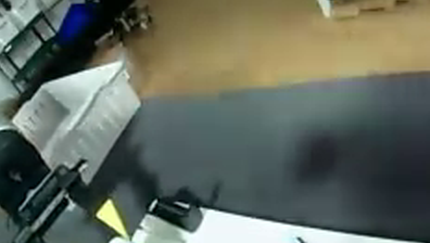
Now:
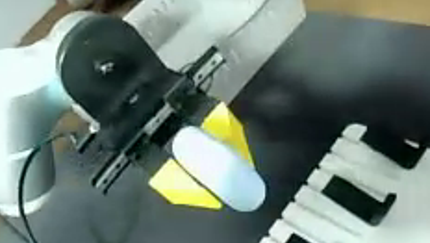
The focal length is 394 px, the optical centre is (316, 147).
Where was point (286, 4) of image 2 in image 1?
[116, 99]
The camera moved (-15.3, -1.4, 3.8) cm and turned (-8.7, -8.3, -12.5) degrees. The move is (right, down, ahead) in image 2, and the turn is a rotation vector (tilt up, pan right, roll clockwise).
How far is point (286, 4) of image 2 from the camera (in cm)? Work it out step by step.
In image 1: (116, 99)
Lens distortion: too large to triangulate
Depth by eye: about 52.2 cm
